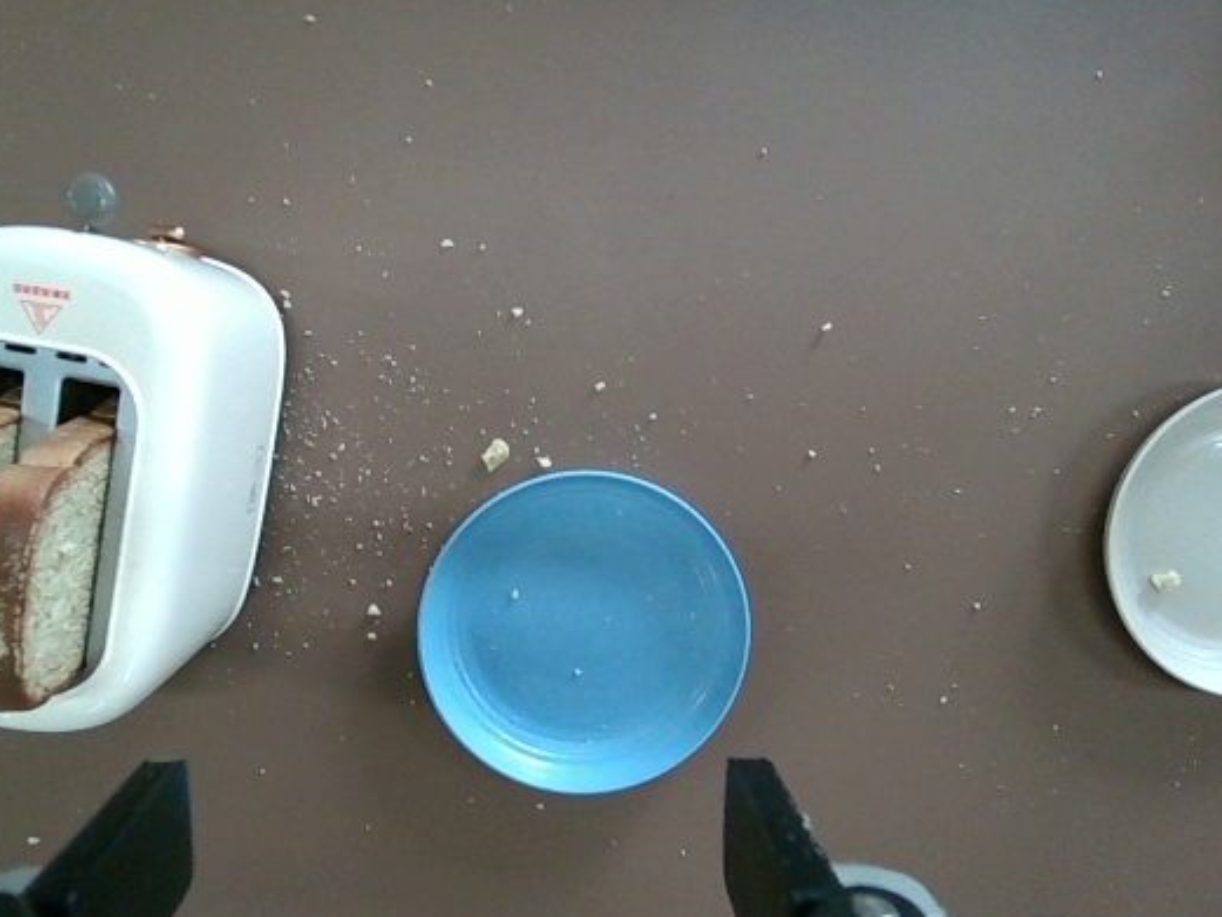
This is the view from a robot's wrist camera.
Is the toaster's pixel x-coordinate greater than half the image width?
A) no
B) yes
Answer: A
Which border of the image, right or left, is farther from the toaster?
A) left
B) right
Answer: B
